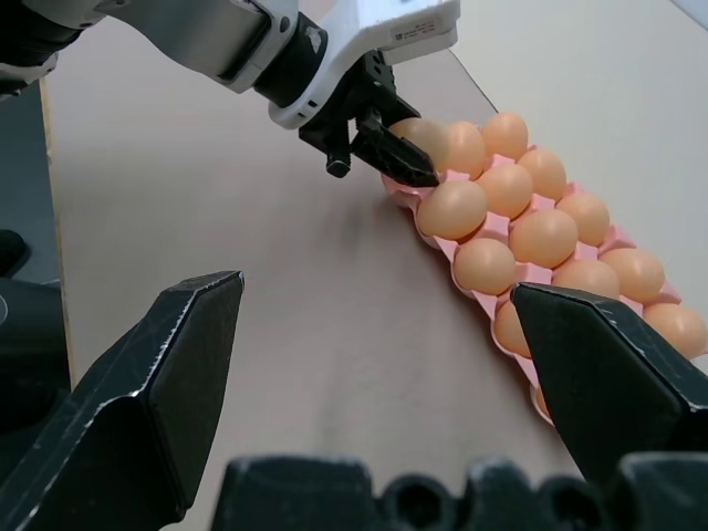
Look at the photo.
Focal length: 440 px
I'm checking: point (363, 211) further than 80 centimetres from the camera? Reply YES or NO.
NO.

What's the camera's distance to point (188, 266)? Round it.
29 centimetres.

How far does point (657, 264) lie from the point of view of this shot? Round it.
29 centimetres.

Estimate how far from the lens point (53, 185) is. Round it.
31 centimetres.

Depth ordering question: point (272, 461) in front of point (572, 189) relative to the camera? Reply YES or NO.
YES.

I'd like to know the distance between point (363, 211) and point (188, 266). Round it.
13 centimetres.

Give me the depth of point (426, 138). Round it.
30 centimetres.

dist point (426, 138) to point (657, 264)? Round it.
17 centimetres.

